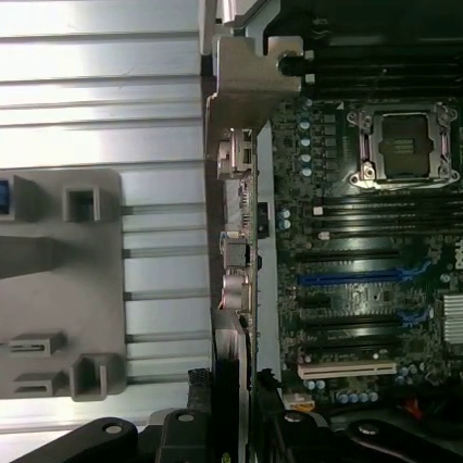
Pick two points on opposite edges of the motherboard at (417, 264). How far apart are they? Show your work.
Real span: about 30.6 cm
Edge pixels: (415, 47), (419, 385)
Apparent span = sqrt((419 - 415)^2 + (385 - 47)^2) = 338 px
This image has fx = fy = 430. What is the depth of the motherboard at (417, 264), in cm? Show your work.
Distance = focal length * real span / apparent span = 430 * 30.6 / 338 = 38.9 cm
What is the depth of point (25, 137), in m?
0.392
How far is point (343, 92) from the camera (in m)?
0.379
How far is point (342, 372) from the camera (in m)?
0.379
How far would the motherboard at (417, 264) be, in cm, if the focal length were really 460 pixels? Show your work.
Distance = focal length * real span / apparent span = 460 * 30.6 / 338 = 41.6 cm
